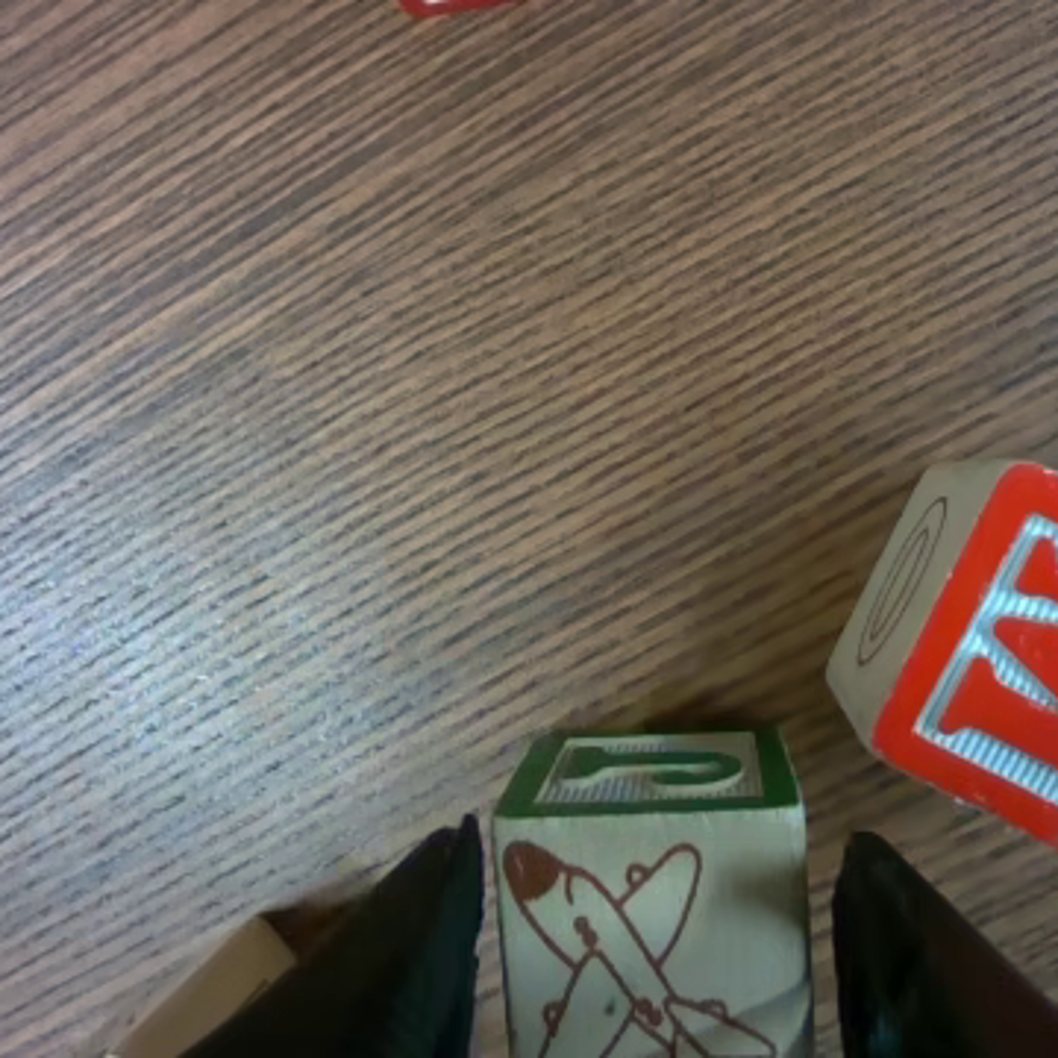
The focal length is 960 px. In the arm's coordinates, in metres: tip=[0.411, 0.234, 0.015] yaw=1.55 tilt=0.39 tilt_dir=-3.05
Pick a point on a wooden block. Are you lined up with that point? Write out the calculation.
Wooden block: pixel (650, 821)
Spot straight below the gripper: (656, 876)
Offset right in the image ≈ 0.000 m
Offset up in the image ≈ 0.008 m
Image right, in the arm's axes = (cos(yaw), sin(yaw)) = (cos(1.55), sin(1.55)) = (0.021, 1.000)
Image up, in the arm's axes = (-sin(yaw), cos(yaw)) = (-1.000, 0.021)
Move = offset right · image right + offset up · image up = 0.000 · (0.021, 1.000) + 0.008 · (-1.000, 0.021) = (-0.008, 0.000) m
Goal = tip + move = (0.411, 0.234) + (-0.008, 0.000) = (0.403, 0.234) m
Length of the move = √((-0.008)² + 0.000²) = 0.008 m
Lined up (within 0.02 m)? 0.008 < 0.02, so yes
